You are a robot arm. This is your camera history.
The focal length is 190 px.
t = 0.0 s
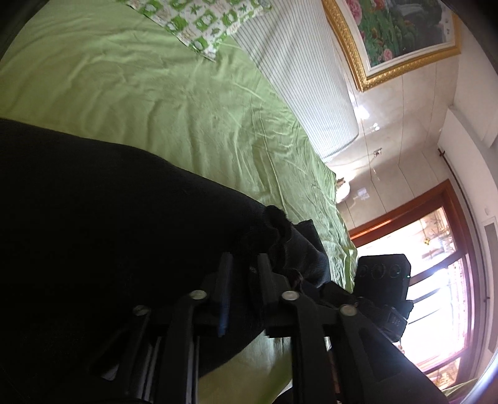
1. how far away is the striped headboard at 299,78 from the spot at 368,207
1824 millimetres
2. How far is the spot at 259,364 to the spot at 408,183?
2306 millimetres
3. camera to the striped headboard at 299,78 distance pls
535 millimetres
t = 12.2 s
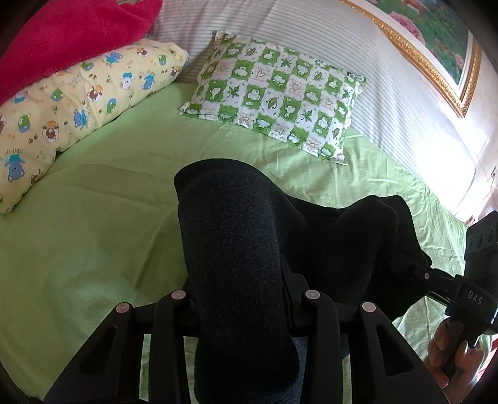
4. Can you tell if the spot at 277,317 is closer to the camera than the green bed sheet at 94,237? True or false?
true
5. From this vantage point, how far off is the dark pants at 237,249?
84 millimetres
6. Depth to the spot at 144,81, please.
294 millimetres
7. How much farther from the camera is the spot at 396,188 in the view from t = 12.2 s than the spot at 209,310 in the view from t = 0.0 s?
355 millimetres
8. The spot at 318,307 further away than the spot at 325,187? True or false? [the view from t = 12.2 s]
false
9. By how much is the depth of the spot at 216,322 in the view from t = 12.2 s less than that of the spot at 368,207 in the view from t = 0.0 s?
1773 millimetres
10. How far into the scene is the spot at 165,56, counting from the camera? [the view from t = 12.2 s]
300 millimetres
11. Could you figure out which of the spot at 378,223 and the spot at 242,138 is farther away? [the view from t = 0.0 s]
the spot at 378,223
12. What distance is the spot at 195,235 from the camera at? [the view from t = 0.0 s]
120 millimetres
